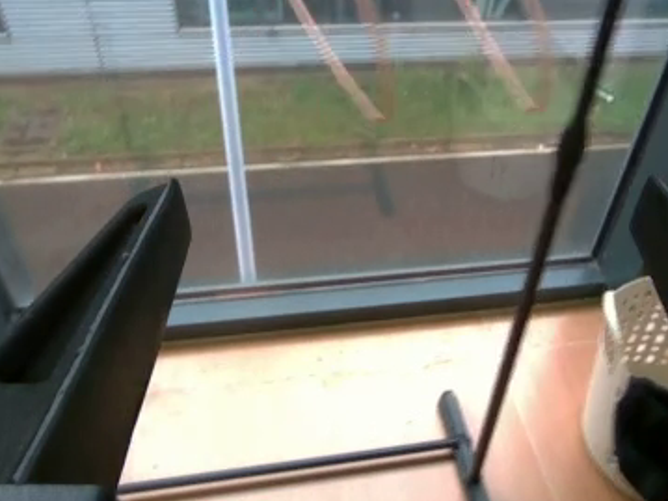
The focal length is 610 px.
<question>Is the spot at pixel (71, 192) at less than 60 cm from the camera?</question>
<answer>no</answer>
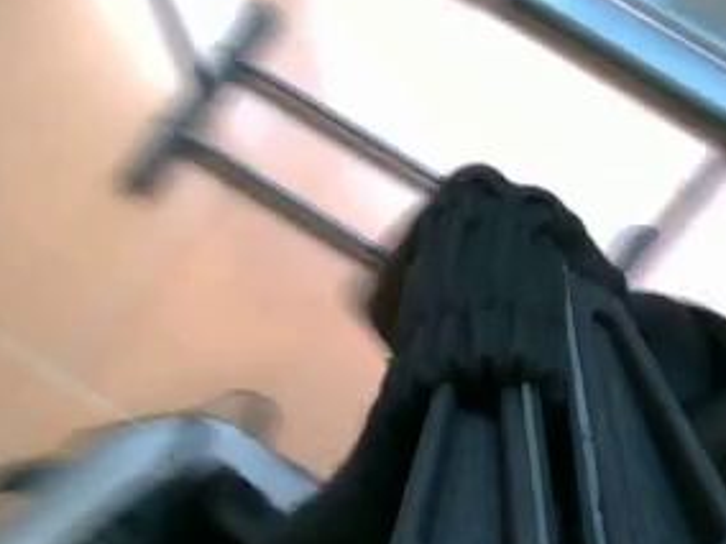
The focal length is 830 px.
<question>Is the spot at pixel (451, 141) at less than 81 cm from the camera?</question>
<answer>no</answer>
